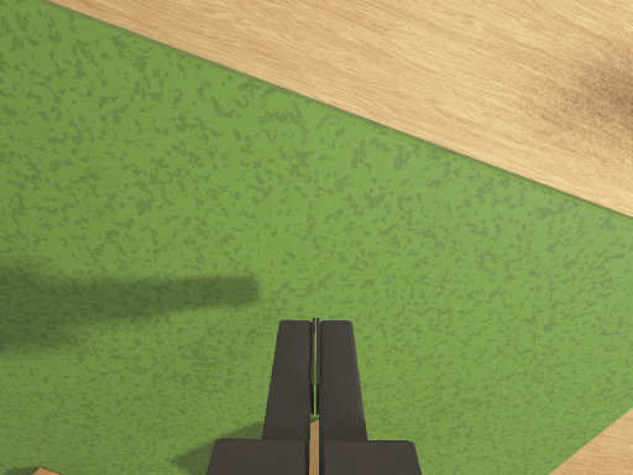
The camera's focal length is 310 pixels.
From where this photo was taken, how far away is pixel (187,93)? Tell me briefly. Pixel (187,93) sits about 11.9 cm away.
closest to cam between pixel (579,464) and pixel (414,358)? Tell me briefly. Pixel (414,358) is closer to the camera.
I'd like the distance from the camera to pixel (19,308). Tell me briefly. It's about 16.5 cm away.
Estimate depth: pixel (251,9). Tell me briefly. It's roughly 67.7 cm from the lens.
